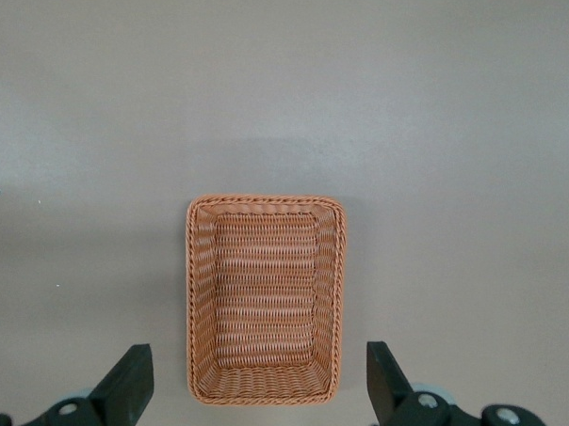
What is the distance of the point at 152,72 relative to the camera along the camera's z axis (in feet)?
1.910

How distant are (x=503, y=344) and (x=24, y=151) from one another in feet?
2.899

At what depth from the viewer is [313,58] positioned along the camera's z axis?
23.18 inches

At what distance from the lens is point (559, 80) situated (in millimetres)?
604

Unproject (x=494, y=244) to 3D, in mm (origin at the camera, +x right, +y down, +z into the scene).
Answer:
(363, 54, 628)

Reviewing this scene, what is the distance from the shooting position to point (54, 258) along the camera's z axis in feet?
1.989

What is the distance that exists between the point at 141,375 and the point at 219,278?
1.598 feet

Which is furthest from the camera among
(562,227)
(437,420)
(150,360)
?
(562,227)

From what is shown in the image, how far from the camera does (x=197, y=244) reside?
22.35 inches

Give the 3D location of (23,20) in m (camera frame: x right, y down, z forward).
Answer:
(-0.409, -0.302, 0.568)

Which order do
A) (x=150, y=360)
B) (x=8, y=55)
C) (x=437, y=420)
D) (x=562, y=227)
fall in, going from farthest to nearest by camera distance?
1. (x=562, y=227)
2. (x=8, y=55)
3. (x=150, y=360)
4. (x=437, y=420)

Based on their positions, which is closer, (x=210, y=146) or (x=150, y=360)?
(x=150, y=360)

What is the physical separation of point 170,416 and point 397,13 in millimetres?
781

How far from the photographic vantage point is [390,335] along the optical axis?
637 mm

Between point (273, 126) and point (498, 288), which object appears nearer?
point (273, 126)

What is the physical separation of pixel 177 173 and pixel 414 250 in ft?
1.381

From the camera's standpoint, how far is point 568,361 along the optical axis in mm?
653

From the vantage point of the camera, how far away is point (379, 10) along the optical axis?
58.5 cm

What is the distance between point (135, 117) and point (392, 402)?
1.933 ft

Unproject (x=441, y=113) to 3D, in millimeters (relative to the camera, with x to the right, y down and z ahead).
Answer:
(260, -166, 604)

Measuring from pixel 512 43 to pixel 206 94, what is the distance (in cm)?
50.7

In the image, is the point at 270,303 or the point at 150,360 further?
the point at 270,303

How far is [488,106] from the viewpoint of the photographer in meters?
0.605
